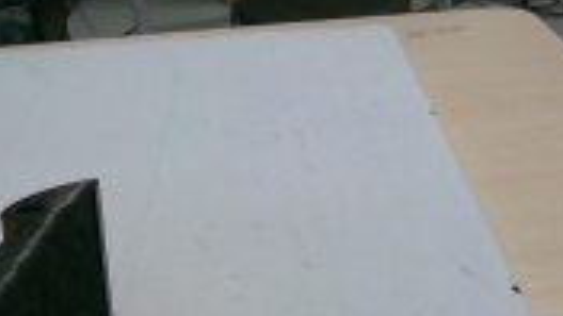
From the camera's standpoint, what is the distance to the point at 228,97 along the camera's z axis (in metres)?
0.35

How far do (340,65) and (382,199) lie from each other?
0.14 metres

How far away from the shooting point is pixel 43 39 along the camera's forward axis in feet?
5.95

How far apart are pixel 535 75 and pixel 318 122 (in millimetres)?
156

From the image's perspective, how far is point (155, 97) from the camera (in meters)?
0.36

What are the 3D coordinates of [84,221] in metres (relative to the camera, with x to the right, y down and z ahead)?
(-0.028, 0.009, 0.097)

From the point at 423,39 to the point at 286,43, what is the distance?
0.345 feet

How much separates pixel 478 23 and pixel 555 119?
0.15 meters

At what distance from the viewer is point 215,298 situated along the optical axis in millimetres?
216

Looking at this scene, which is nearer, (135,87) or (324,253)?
(324,253)

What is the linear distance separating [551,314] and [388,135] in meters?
0.11

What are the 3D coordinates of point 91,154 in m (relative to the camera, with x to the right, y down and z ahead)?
(-0.083, -0.001, 0.306)

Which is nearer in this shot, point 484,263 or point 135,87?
point 484,263

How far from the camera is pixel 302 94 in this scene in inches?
13.66

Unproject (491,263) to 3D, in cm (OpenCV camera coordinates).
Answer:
(6.8, 3.4, 22.3)

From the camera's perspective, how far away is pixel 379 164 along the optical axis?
28.1cm

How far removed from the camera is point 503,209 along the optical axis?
28.2 centimetres

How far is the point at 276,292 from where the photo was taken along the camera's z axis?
0.22m

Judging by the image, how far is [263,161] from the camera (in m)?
0.29

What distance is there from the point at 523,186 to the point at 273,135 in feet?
0.36
